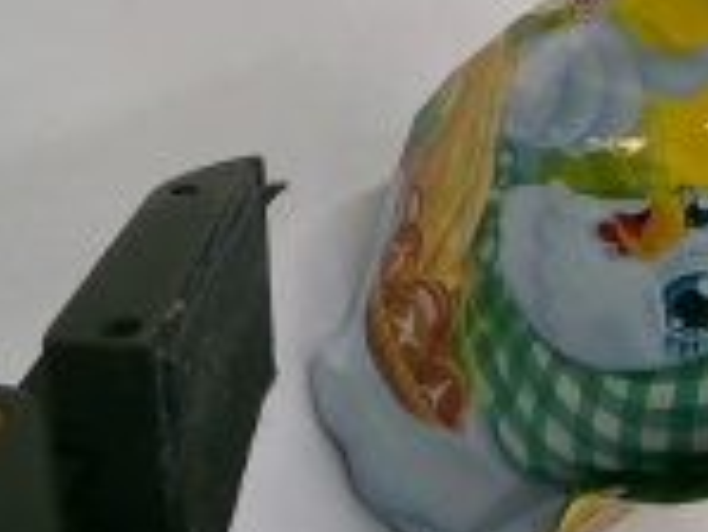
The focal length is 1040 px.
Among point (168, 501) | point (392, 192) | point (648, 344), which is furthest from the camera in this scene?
point (392, 192)

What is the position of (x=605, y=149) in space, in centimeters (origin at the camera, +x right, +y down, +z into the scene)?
(4.0, -1.8, 15.9)

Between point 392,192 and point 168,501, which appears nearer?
point 168,501

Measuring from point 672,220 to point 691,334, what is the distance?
0.02 m

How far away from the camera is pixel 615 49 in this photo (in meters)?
0.16

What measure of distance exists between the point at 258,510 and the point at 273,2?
11.7 cm

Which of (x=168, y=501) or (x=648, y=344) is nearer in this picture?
(x=168, y=501)

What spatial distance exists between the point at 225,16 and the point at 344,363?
8.7 centimetres

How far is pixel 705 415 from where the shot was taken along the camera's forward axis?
140 millimetres

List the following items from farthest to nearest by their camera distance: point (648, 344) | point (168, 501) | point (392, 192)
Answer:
point (392, 192), point (648, 344), point (168, 501)

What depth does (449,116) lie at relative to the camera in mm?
195

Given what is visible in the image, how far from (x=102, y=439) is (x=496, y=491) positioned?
0.11 m

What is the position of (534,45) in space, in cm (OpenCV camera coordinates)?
(3.2, -3.9, 17.8)

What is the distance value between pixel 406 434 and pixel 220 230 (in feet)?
0.32

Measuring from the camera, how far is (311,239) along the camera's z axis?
8.67 inches

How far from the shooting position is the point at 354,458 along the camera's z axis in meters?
0.20

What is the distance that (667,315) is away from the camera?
146mm

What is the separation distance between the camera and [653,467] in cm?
14.6

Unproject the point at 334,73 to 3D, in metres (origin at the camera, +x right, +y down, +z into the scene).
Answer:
(-0.004, -0.045, 0.241)

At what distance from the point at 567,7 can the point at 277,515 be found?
4.17 inches

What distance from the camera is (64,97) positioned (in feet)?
0.68

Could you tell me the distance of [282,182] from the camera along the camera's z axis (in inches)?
8.74
